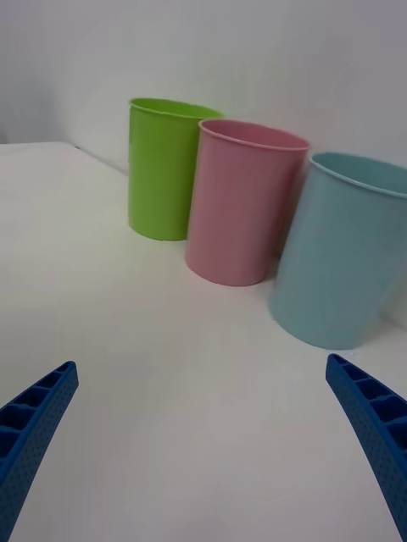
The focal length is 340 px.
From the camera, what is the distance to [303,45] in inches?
19.00

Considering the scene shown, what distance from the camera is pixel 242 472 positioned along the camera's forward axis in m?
0.296

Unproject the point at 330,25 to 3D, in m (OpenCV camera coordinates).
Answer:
(0.179, -0.341, 0.452)

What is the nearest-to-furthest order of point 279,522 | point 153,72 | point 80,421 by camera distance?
point 279,522 → point 80,421 → point 153,72

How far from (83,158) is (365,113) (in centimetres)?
75.9

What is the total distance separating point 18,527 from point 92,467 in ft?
0.200

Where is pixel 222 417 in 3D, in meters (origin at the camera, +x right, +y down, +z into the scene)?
(0.023, 0.147, 0.340)

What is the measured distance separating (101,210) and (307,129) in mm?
422

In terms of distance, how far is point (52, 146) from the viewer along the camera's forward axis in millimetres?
1016

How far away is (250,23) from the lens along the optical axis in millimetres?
527

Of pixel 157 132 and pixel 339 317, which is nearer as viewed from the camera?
pixel 339 317

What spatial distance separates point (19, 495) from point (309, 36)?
0.594m

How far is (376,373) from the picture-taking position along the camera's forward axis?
0.423 metres

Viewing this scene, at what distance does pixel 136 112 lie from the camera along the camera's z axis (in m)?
0.520

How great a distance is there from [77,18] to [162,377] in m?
0.930

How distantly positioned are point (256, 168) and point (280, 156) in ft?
0.108

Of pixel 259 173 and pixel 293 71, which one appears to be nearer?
pixel 259 173

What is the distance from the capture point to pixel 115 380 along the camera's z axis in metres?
0.356

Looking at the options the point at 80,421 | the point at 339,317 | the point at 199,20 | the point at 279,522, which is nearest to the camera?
the point at 279,522

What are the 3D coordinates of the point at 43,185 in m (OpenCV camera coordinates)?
(-0.356, -0.200, 0.754)

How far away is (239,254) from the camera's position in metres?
0.504

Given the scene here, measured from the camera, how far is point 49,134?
1.141 m

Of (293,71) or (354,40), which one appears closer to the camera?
(354,40)
